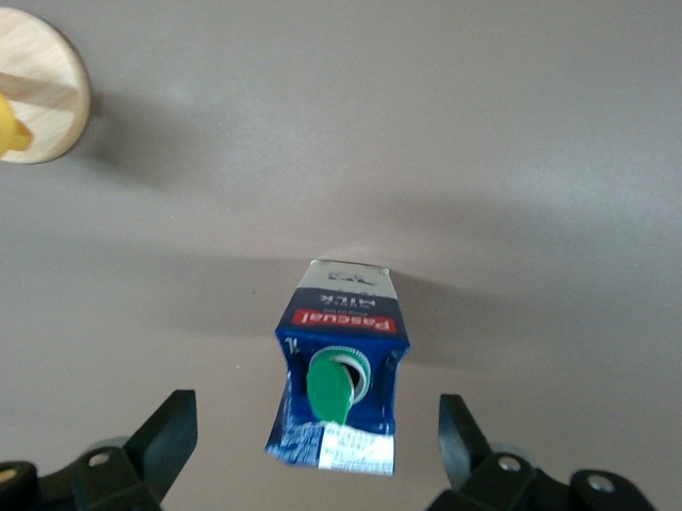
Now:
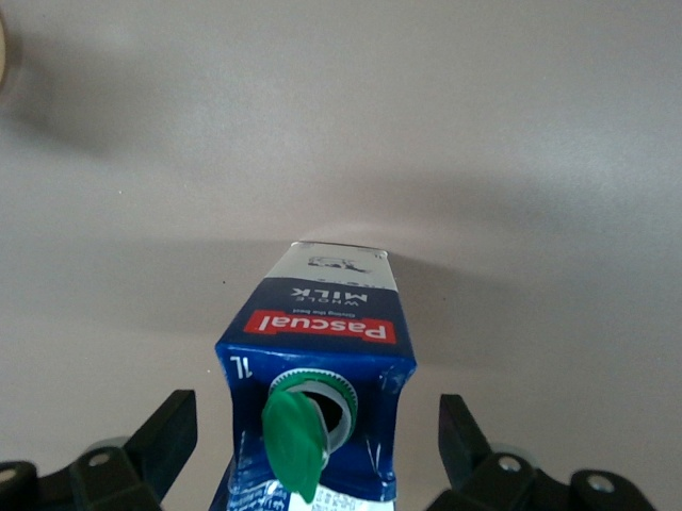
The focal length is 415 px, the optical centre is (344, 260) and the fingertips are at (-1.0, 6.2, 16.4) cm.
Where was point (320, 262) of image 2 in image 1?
[337, 276]
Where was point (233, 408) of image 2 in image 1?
[285, 374]
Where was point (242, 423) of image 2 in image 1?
[293, 382]
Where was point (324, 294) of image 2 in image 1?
[344, 299]
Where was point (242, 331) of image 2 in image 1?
[290, 322]
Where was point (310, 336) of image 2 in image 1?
[337, 327]
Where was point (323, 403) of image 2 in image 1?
[348, 368]
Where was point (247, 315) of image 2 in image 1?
[292, 312]
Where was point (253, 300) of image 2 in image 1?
[293, 303]
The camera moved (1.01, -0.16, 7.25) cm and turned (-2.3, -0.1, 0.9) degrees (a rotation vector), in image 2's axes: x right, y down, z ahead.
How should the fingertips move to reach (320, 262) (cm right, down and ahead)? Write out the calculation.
In image 1: (337, 276)
Lens distortion: small
Without the rotation = (337, 276) rotated by (2.3, 0.1, -0.9) degrees = (338, 259)
Shift in x = 338 - 320 = 18 px
Pixels from centre = 338 - 344 = -6 px
Depth = (focal length * move right - pixels from centre * move ahead) / shift = (415 * 1.01 - (-6) * 7.25) / 18 = (419.15 - (-43.5)) / 18 = 462.65 / 18 = 25.7 cm
Right of the camera = (x - centre x) * depth / focal length = (320 - 344) * 25.7 / 415 = -1.5 cm
Down from the camera = (y - centre y) * depth / focal length = (262 - 260) * 25.7 / 415 = 0.1 cm
Offset = (right, down, depth) - fingertips = (-1.5, 0.1, 25.7) - (-1.0, 6.2, 16.4) = (-0.5, -6.1, 9.3) cm
Is that point where the fingertips would close? no
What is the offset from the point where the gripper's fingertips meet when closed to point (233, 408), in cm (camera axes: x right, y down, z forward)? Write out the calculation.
In image 1: (285, 374)
Lens distortion: small
Without the rotation = (285, 374) rotated by (2.3, 0.1, -0.9) degrees = (288, 357)
Shift in x = 288 - 233 = 55 px
Pixels from centre = 288 - 344 = -56 px
Depth = (focal length * move right - pixels from centre * move ahead) / shift = (415 * 1.01 - (-56) * 7.25) / 55 = (419.15 - (-406)) / 55 = 825.15 / 55 = 15.0 cm
Right of the camera = (x - centre x) * depth / focal length = (233 - 344) * 15.0 / 415 = -4.0 cm
Down from the camera = (y - centre y) * depth / focal length = (408 - 260) * 15.0 / 415 = 5.3 cm
Offset = (right, down, depth) - fingertips = (-4.0, 5.3, 15.0) - (-1.0, 6.2, 16.4) = (-3.0, -0.9, -1.4) cm
Is that point where the fingertips would close? maybe
